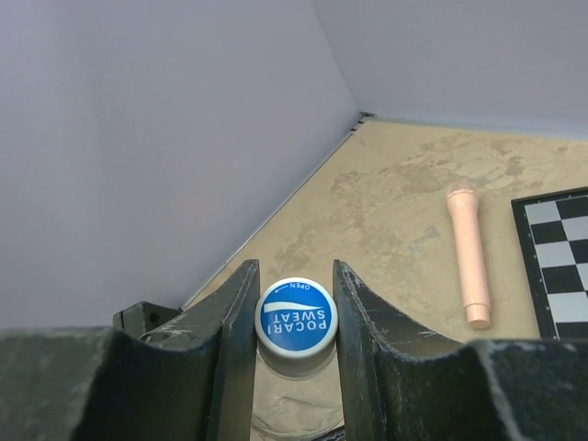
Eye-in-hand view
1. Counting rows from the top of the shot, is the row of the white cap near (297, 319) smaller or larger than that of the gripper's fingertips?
larger
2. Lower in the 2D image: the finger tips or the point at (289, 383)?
the point at (289, 383)
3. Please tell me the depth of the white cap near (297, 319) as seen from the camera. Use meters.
approximately 0.12 m
